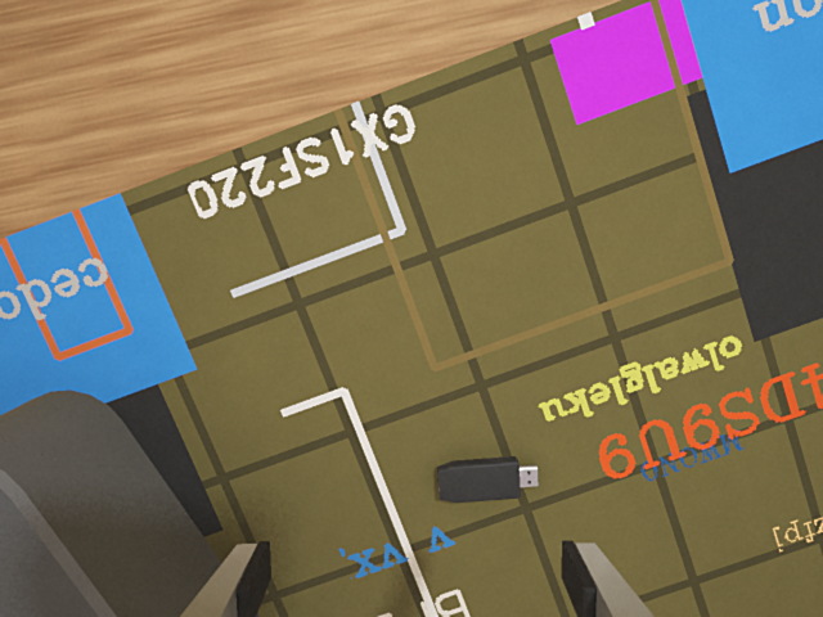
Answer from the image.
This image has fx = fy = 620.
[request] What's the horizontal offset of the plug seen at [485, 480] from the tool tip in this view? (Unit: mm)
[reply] right 26
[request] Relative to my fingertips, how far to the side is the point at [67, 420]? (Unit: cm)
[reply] left 11.4
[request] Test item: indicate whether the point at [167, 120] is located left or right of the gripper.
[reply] left
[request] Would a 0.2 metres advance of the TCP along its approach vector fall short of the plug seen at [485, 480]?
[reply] no
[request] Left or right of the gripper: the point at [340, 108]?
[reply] left
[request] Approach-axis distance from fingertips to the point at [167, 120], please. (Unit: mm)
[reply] 107
